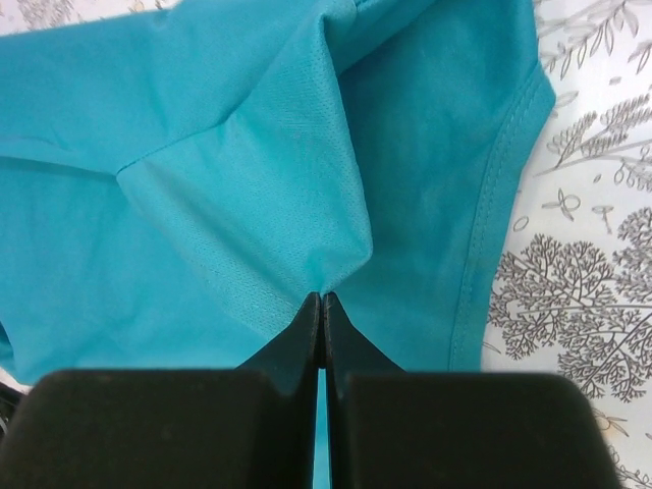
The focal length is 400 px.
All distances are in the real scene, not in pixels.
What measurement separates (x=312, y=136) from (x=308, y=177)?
18mm

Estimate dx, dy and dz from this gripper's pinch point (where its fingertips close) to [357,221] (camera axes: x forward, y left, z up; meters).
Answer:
(0.013, -0.014, 0.030)

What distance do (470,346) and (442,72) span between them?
12.3cm

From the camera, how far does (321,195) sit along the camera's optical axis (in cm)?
17.4

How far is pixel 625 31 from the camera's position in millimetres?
138

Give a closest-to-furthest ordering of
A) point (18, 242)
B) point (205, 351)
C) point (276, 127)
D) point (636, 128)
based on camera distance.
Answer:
point (636, 128), point (276, 127), point (205, 351), point (18, 242)

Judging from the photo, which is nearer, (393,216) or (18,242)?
(393,216)

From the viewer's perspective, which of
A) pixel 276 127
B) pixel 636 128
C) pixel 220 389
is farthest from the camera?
pixel 276 127

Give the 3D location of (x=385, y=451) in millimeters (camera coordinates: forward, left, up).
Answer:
(30, -4, -15)

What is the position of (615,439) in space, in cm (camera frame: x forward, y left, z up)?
(17.0, -12.4, -8.2)

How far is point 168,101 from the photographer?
0.22 m

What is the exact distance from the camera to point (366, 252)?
15.8cm

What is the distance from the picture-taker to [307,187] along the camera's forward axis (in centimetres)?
17.9

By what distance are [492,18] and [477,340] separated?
136 mm

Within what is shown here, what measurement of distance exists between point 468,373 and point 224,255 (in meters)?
0.18

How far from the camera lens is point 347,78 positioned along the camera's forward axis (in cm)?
18.1

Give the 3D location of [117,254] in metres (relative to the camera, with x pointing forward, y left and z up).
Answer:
(0.308, 0.162, -0.004)

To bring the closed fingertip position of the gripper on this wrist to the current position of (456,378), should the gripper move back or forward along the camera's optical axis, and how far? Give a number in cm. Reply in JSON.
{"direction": "back", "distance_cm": 11.6}

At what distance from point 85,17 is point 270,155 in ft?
0.63

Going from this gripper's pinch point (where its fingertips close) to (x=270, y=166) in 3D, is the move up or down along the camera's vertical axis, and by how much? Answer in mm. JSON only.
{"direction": "up", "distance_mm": 58}

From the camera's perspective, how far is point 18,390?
473 mm

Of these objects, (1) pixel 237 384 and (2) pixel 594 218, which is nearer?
(1) pixel 237 384

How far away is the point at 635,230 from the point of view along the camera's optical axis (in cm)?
15.0

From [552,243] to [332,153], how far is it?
0.10 metres

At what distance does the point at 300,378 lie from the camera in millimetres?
71

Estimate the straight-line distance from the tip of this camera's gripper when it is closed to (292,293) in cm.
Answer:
3.7
